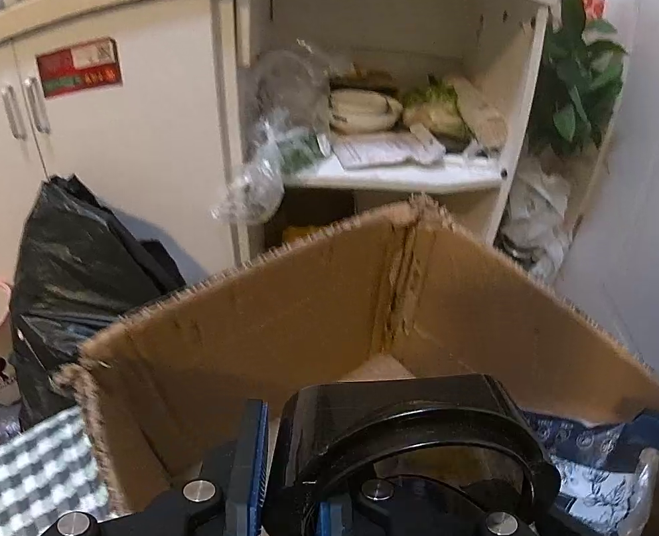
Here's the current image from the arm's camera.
**Question:** Out of the box at (x=299, y=285) and the spot at pixel (x=539, y=263), which one is the farther away?
**Answer:** the spot at pixel (x=539, y=263)

**Question:** Find the distance between the black cup at (x=405, y=444) and the camera. (in centimetres) A rough figure will do.
**Answer:** 8 cm

**Question:** Taking 36 cm as the threshold, is the spot at pixel (x=10, y=493) beyond it from the camera?
**Answer:** nope

